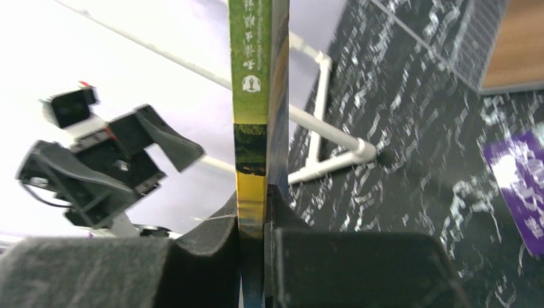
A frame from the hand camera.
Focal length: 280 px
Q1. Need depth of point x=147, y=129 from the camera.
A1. About 36.2 centimeters

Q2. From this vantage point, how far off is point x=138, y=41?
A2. About 37.5 centimeters

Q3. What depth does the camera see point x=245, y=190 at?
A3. About 8.6 centimeters

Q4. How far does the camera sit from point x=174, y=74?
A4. About 77.8 centimeters

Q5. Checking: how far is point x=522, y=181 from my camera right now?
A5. About 31.6 centimeters

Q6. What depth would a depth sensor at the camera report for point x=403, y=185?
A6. About 48.7 centimeters

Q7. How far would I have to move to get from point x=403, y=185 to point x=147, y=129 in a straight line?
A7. About 42.1 centimeters

